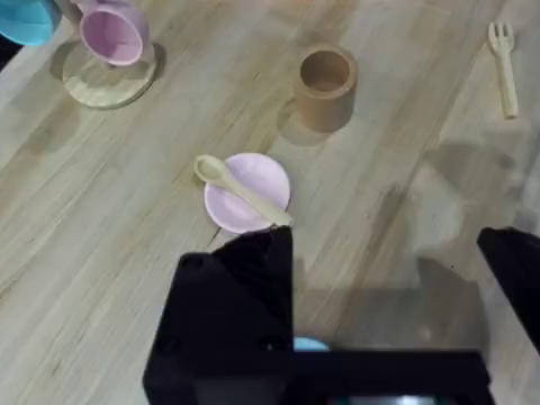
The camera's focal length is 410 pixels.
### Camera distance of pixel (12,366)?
35.8 cm.

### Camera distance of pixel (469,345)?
32.2 cm.

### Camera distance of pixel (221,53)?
44.9 cm.

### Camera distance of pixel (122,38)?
39.7 cm.

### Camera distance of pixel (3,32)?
37.8 cm.

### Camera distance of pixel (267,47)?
44.5 cm.

